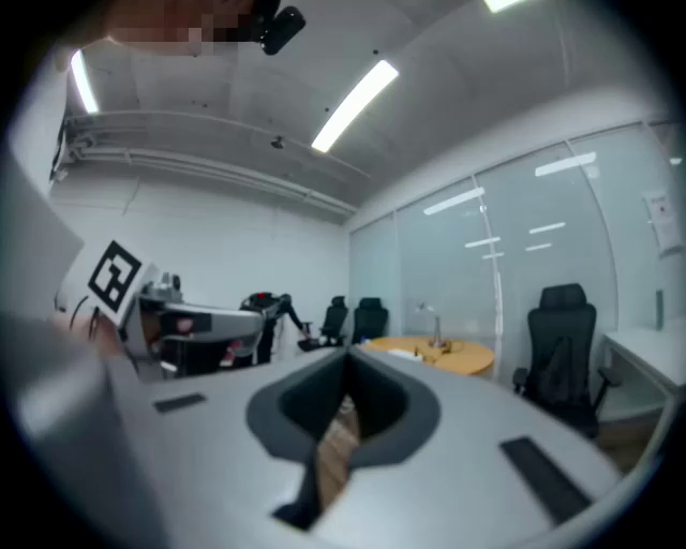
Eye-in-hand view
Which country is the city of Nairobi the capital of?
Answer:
Kenya
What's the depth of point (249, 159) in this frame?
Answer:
218 cm
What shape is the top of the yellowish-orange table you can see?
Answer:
Round
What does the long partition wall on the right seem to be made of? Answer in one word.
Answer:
Glass
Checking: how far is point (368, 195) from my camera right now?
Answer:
271 cm
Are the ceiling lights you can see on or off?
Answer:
On
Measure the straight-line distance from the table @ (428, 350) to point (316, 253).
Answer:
228 cm
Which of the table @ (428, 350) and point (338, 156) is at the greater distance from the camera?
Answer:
point (338, 156)
